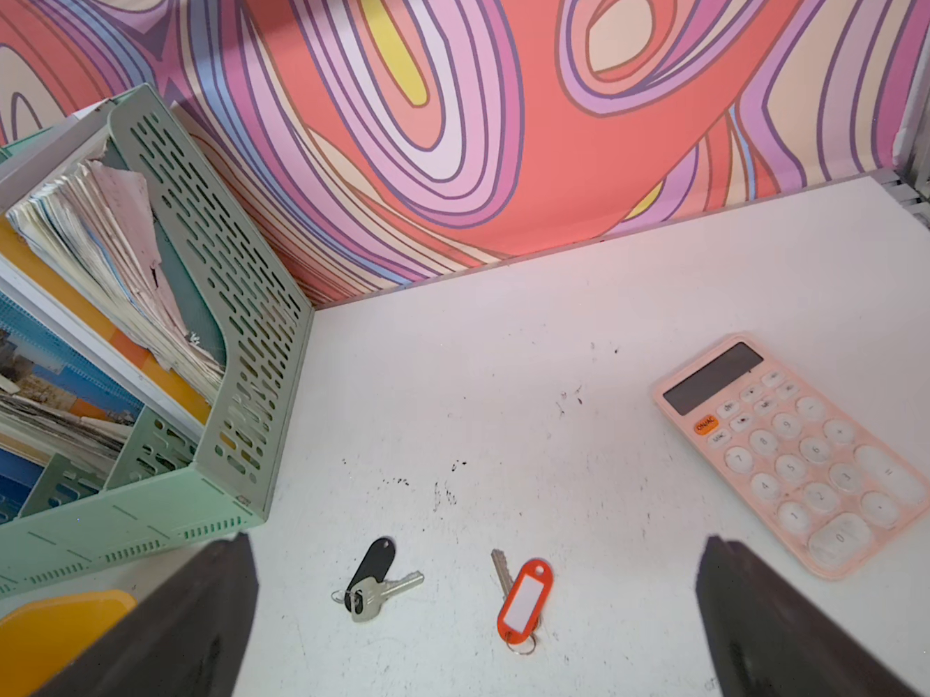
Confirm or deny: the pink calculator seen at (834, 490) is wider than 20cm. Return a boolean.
False
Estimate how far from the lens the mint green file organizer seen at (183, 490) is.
36.6cm.
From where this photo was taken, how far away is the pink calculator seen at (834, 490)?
28.1cm.
